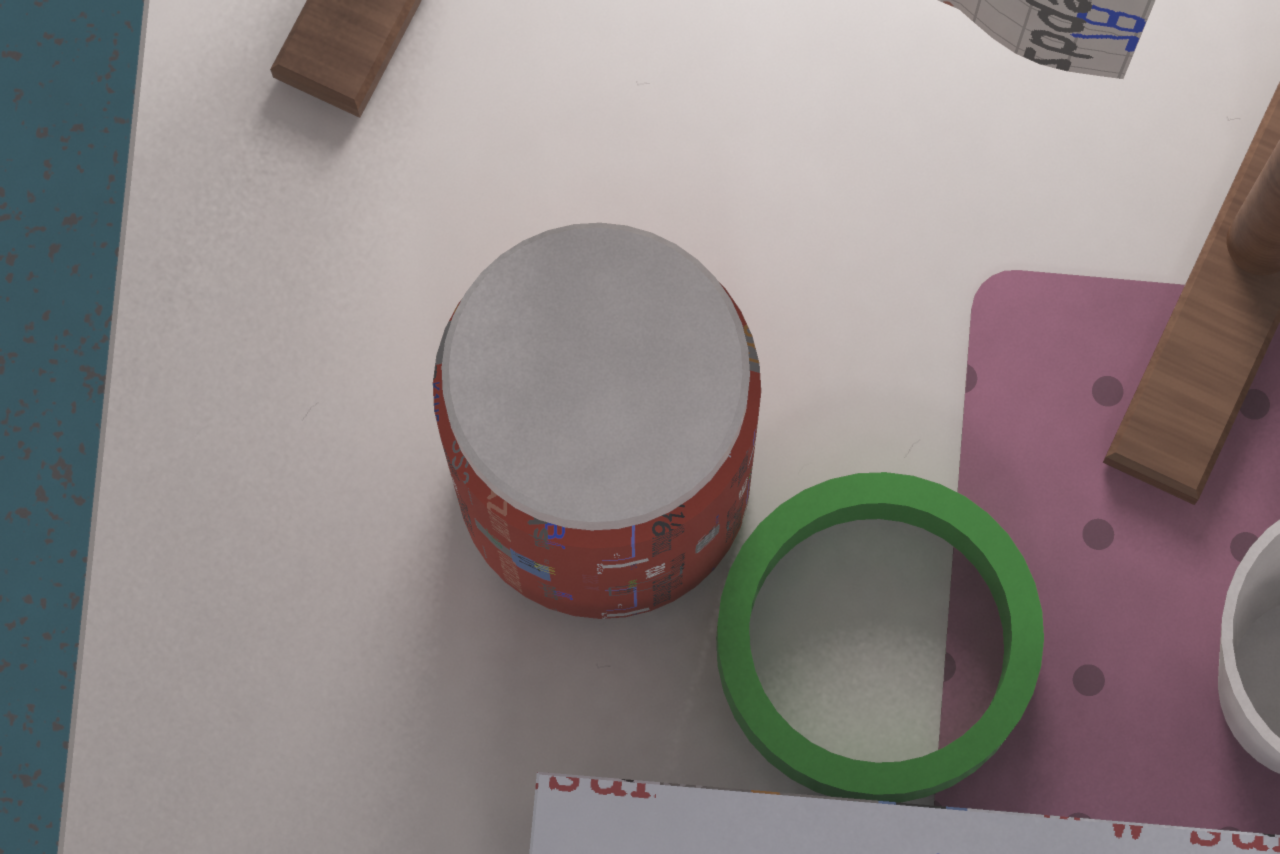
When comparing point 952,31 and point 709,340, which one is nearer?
point 709,340

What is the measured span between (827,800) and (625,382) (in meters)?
0.13

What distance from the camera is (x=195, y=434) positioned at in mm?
1046

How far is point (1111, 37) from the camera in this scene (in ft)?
2.96

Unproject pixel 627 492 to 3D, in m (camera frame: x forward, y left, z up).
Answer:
(0.902, 0.003, -0.017)

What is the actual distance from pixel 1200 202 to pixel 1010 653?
0.522ft

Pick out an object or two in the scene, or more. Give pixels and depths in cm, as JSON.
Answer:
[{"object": "jar", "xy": [599, 418], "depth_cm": 90.7}]

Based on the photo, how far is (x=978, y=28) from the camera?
3.522 feet

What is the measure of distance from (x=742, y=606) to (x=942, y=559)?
68mm

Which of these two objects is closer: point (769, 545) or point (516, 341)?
point (516, 341)

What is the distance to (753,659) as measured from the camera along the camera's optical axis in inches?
40.56

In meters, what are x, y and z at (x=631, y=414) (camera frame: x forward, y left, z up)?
(0.907, 0.002, 0.003)

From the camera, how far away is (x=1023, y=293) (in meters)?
1.05

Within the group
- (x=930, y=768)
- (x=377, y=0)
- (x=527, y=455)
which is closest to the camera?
(x=527, y=455)

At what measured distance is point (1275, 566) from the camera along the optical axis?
981 mm

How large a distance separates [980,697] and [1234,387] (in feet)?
0.39

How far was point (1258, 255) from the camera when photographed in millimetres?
1023

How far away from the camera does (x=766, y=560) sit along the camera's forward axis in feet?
3.31
